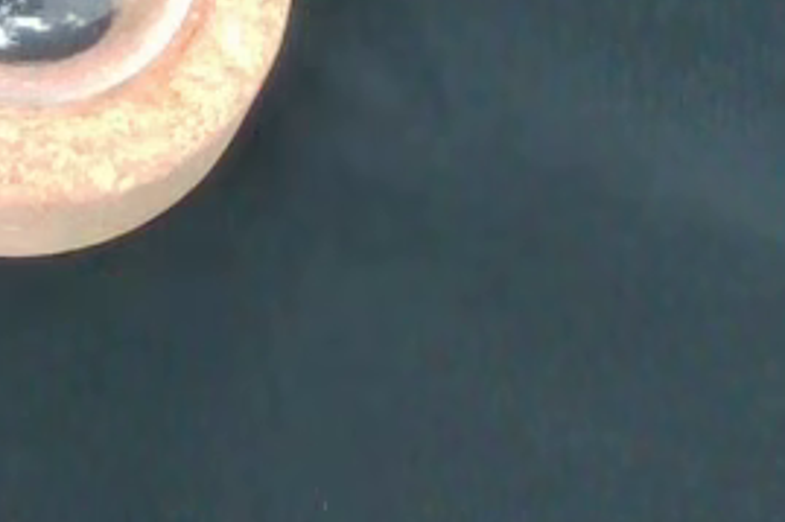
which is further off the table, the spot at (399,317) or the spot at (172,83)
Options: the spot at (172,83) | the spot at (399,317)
the spot at (172,83)
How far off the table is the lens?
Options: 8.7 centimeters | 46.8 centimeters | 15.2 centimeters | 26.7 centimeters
26.7 centimeters
